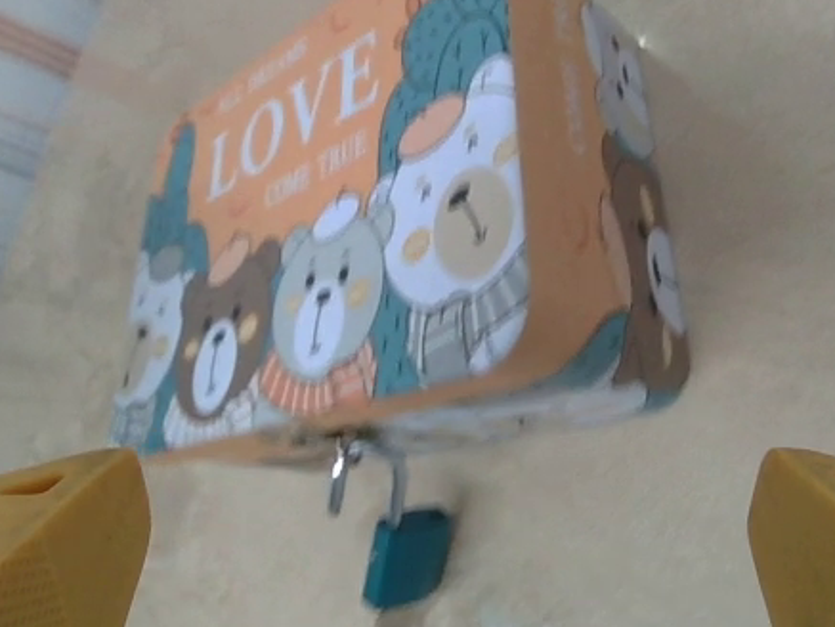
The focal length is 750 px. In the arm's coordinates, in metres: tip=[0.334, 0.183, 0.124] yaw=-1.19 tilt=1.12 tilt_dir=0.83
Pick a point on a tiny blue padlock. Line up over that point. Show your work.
Tiny blue padlock: pixel (404, 551)
Going straight down, the gripper lands at: (786, 543)
Error right in the picture ~ -0.101 m
Error up in the picture ~ 0.003 m
Picture right, in the arm's axes = (cos(yaw), sin(yaw)) = (cos(-1.19), sin(-1.19)) = (0.372, -0.928)
Picture up, in the arm's axes = (-sin(yaw), cos(yaw)) = (0.928, 0.372)
Move = error right * picture right + error up * picture up = -0.101 * (0.372, -0.928) + 0.003 * (0.928, 0.372) = (-0.035, 0.095) m
New position = tip + move = (0.334, 0.183) + (-0.035, 0.095) = (0.299, 0.278) m
Length of the move = sqrt((-0.035)**2 + 0.095**2) = 0.101 m
Already lined up (within 0.02 m)? 0.101 >= 0.02, so no
